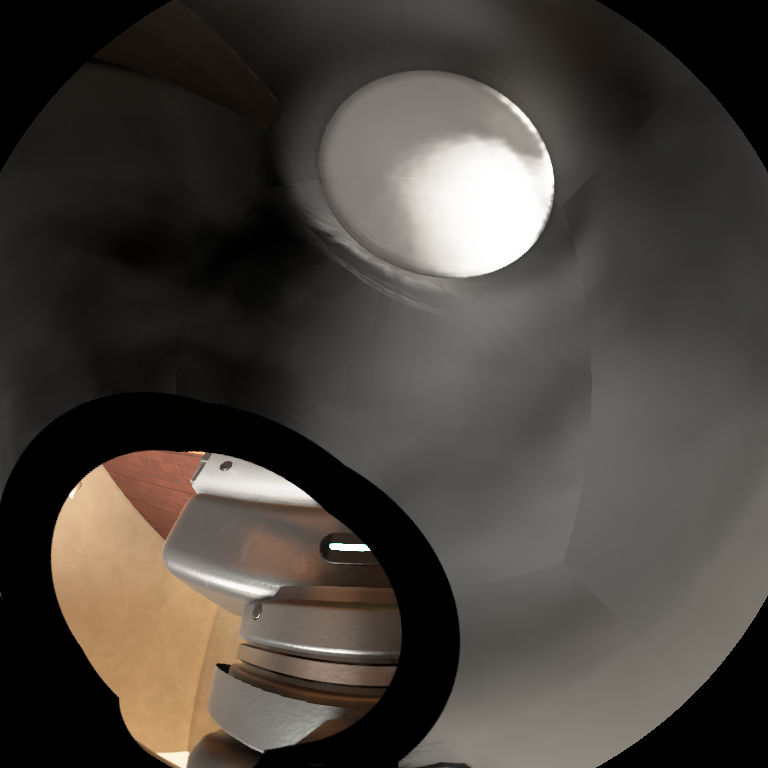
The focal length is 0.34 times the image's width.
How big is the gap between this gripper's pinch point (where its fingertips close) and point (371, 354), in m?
0.13

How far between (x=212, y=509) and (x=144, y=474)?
10.131ft

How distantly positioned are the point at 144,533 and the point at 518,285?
473.3cm

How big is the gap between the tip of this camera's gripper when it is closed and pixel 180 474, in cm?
246.9

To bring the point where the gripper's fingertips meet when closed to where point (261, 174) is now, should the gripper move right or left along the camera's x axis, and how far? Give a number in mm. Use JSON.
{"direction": "left", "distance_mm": 30}

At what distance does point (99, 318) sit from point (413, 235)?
0.519 feet

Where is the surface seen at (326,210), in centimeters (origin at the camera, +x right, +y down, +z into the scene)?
(-3.0, -9.1, 11.5)

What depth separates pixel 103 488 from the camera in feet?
5.82

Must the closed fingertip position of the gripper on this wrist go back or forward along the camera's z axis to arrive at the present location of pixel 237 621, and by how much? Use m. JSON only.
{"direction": "forward", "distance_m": 2.915}

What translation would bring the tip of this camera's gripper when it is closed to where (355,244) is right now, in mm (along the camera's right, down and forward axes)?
(-12, -71, -43)

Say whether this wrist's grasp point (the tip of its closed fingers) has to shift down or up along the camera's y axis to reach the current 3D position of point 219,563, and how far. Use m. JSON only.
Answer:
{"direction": "down", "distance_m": 0.040}

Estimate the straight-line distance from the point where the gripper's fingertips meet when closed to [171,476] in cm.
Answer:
262.5

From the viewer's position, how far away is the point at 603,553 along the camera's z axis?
0.02m

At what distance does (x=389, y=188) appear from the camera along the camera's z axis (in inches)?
4.94

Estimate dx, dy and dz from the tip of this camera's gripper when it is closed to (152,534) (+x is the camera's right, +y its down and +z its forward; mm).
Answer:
(-3495, 2274, 2259)

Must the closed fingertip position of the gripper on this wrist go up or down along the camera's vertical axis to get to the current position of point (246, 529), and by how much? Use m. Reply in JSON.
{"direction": "down", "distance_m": 0.035}

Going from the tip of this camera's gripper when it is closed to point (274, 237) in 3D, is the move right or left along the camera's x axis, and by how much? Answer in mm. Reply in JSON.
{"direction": "left", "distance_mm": 18}

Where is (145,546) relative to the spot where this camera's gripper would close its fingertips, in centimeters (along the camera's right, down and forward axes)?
(-349.6, 238.4, 203.5)

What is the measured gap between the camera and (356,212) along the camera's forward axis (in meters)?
0.13

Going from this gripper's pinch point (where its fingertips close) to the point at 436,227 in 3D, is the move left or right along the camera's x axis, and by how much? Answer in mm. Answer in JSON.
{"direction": "right", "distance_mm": 34}
